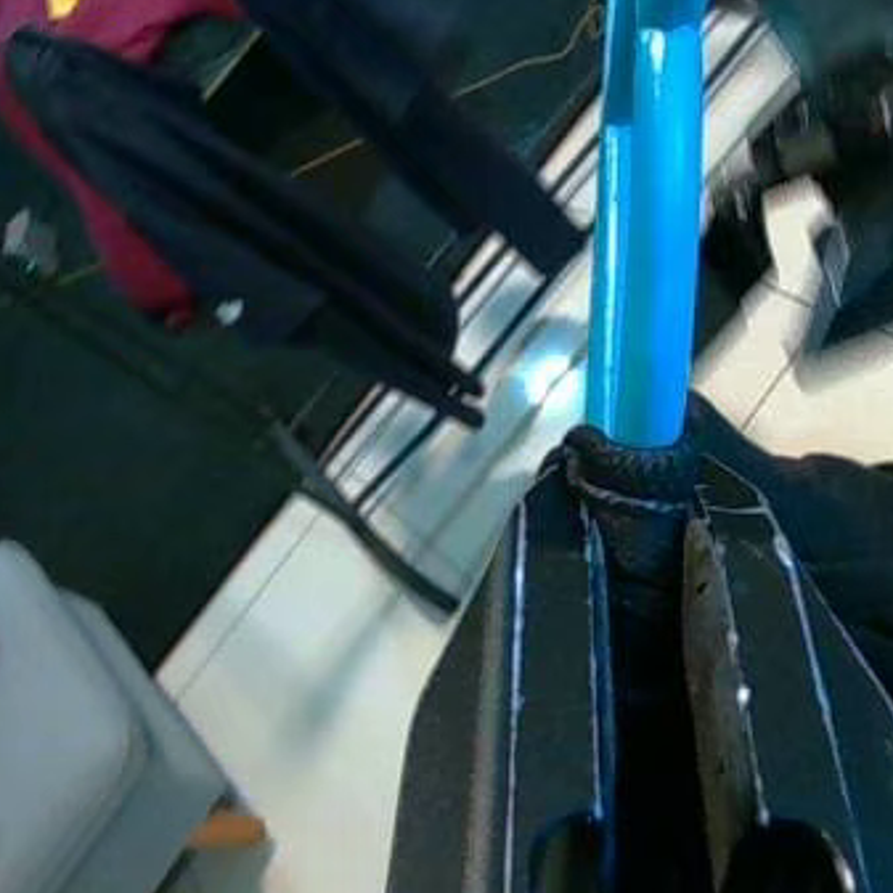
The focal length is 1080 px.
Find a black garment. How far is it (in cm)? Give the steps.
Location: (242, 231)
Edge pixels: (9, 49), (458, 396)
Apparent size = sqrt((458 - 9)^2 + (396 - 49)^2) = 567 px
Physical size: about 59.8 cm
Depth = focal length * physical size / apparent size = 1080 * 59.8 / 567 = 113.9 cm
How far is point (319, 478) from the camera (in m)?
1.434
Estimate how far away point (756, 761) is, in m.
0.066
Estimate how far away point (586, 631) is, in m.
0.076
